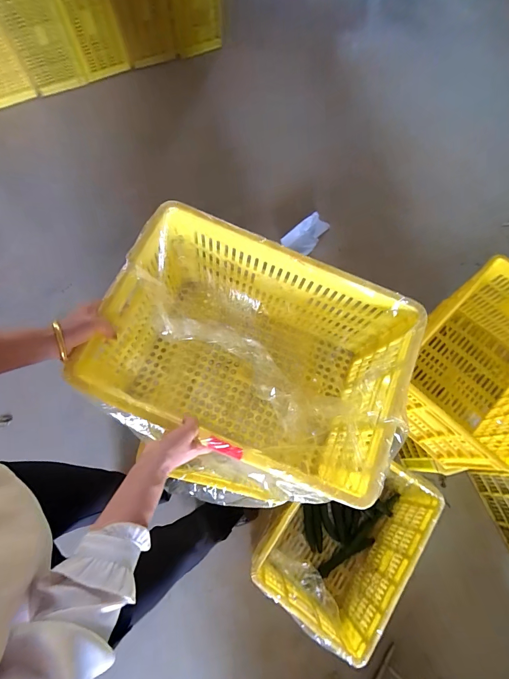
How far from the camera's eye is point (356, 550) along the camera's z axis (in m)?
1.117

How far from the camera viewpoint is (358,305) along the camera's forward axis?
0.658 metres

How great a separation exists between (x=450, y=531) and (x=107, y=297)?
1.395 metres

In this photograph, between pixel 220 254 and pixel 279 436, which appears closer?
pixel 220 254

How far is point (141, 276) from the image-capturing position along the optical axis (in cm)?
58.6

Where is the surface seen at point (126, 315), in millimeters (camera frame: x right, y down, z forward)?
(-241, -44, 615)

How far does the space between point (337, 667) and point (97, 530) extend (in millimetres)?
1140

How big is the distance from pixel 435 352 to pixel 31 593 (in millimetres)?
1166

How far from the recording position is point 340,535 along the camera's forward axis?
1.153 metres

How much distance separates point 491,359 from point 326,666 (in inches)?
44.19

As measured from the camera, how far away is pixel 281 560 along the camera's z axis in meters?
1.019

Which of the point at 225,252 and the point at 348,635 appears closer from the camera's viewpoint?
the point at 225,252

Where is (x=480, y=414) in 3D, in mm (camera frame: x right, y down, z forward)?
(694, 234, 1010)

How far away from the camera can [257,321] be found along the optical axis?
86.2 centimetres

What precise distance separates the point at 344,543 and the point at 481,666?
50.2 centimetres

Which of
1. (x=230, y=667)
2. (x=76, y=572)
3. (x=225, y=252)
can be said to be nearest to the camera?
(x=76, y=572)

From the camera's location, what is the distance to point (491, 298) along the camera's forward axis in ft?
3.331

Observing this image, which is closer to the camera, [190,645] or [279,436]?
[279,436]

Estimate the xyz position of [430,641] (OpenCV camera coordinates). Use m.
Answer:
(0.569, 0.981, 1.021)

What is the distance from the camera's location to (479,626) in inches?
40.20

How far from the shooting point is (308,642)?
1.039m

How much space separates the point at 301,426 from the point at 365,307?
0.313m

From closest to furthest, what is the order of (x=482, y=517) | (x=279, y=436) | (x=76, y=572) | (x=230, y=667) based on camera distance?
(x=76, y=572), (x=279, y=436), (x=230, y=667), (x=482, y=517)
